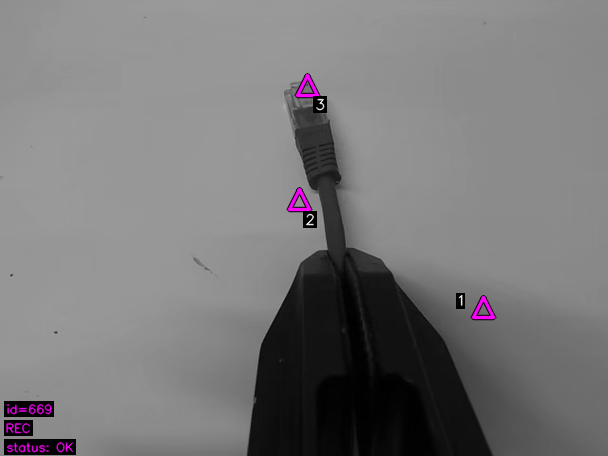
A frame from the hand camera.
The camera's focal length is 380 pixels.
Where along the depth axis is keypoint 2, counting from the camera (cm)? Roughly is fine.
Roughly 11 cm from the viewpoint.
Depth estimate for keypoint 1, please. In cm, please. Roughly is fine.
9 cm.
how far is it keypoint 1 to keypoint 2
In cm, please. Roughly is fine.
It's about 6 cm.
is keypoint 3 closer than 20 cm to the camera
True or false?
True
